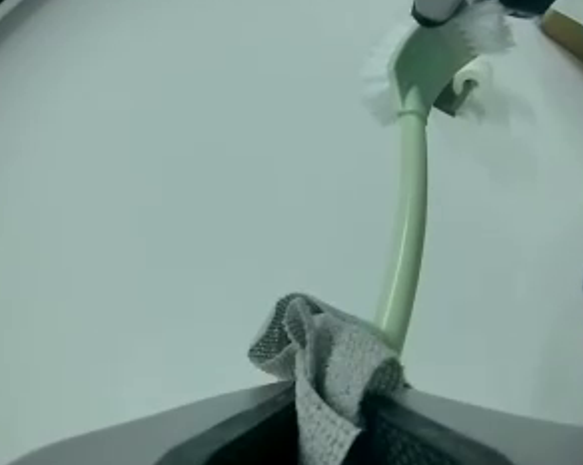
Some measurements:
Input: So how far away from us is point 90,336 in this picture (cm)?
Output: 49.7 centimeters
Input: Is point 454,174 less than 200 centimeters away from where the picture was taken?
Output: yes
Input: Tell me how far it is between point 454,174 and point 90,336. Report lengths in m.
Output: 0.849 meters
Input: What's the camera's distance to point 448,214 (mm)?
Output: 623 millimeters
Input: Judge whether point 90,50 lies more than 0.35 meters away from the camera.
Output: yes
